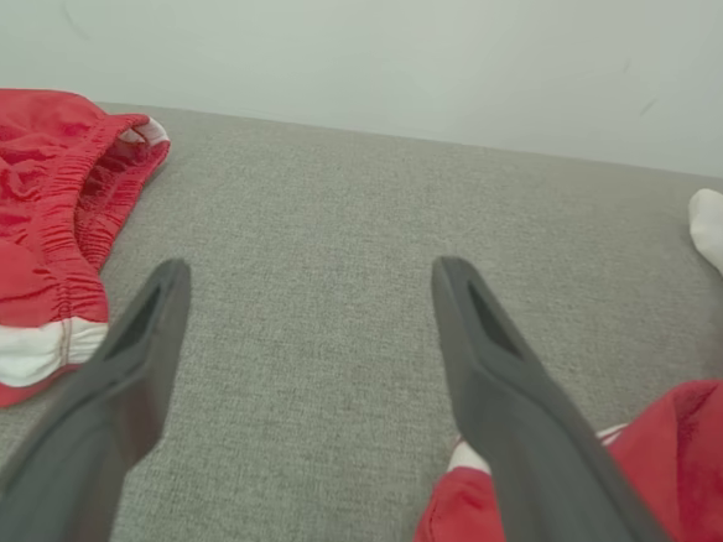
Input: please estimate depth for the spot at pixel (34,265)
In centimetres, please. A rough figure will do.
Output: About 20 centimetres.
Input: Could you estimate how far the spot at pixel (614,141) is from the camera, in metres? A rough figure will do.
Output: About 0.64 metres.
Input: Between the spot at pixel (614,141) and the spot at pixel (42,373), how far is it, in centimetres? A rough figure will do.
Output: About 60 centimetres.
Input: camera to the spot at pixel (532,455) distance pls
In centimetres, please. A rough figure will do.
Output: About 7 centimetres.
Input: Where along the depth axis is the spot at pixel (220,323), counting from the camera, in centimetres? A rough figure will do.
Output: About 25 centimetres.
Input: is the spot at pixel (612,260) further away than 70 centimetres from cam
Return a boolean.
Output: False
